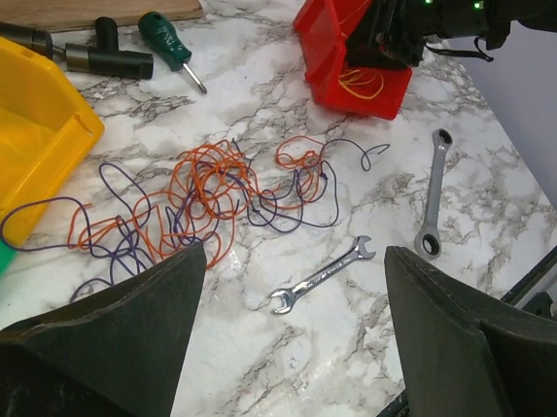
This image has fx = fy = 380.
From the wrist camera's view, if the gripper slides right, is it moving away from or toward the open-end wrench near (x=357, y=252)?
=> toward
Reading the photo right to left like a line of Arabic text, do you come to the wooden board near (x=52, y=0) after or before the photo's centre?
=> after
